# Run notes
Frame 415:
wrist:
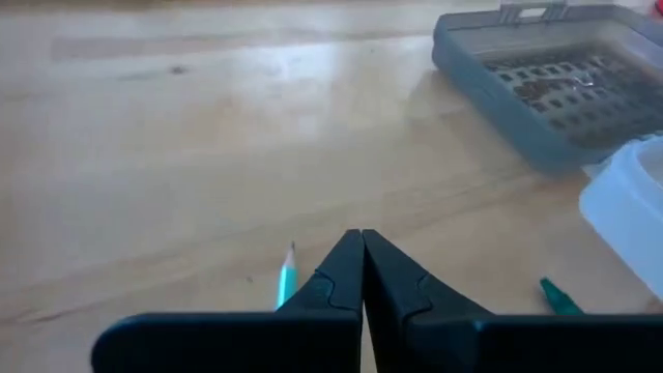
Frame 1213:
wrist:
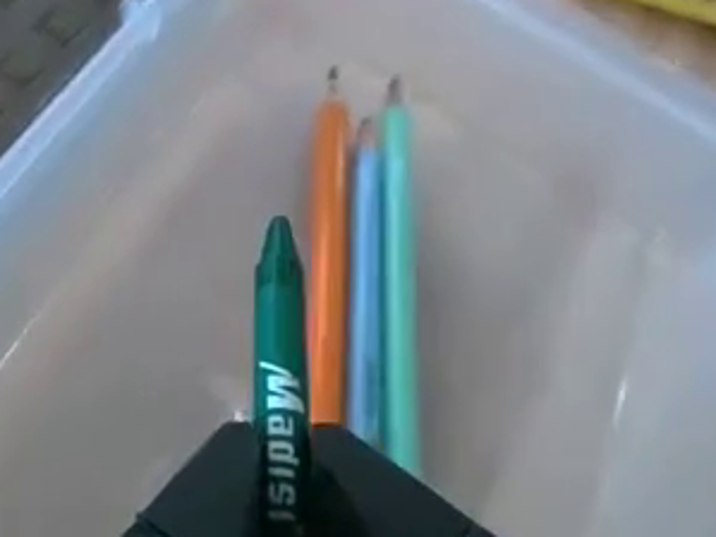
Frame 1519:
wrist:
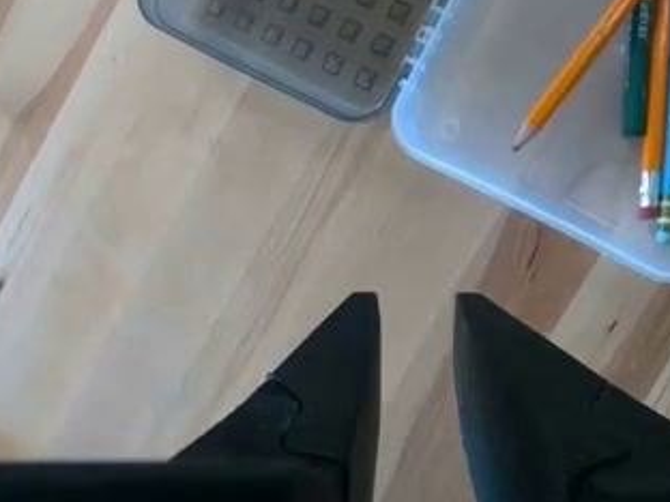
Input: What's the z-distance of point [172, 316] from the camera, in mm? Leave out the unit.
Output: 345
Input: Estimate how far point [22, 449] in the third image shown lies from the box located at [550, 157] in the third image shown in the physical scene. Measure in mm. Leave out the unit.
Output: 302
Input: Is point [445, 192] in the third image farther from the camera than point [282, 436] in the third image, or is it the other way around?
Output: point [445, 192] in the third image
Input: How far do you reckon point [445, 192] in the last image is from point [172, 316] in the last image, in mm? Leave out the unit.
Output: 146
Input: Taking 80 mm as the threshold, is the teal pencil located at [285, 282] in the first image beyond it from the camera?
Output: yes
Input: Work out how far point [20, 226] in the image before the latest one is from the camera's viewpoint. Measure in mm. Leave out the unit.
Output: 125
